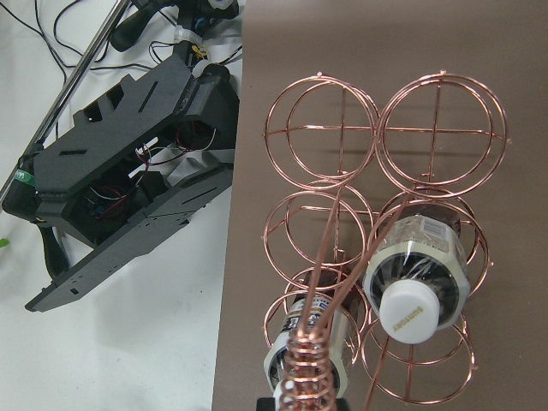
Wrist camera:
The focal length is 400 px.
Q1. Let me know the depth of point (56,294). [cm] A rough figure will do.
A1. 58 cm

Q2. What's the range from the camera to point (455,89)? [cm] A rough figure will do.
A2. 40 cm

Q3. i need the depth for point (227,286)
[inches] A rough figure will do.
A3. 20 in

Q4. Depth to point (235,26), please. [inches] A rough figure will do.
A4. 23 in

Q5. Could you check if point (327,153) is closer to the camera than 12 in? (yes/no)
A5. No

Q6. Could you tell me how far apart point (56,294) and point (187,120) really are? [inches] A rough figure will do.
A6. 13 in

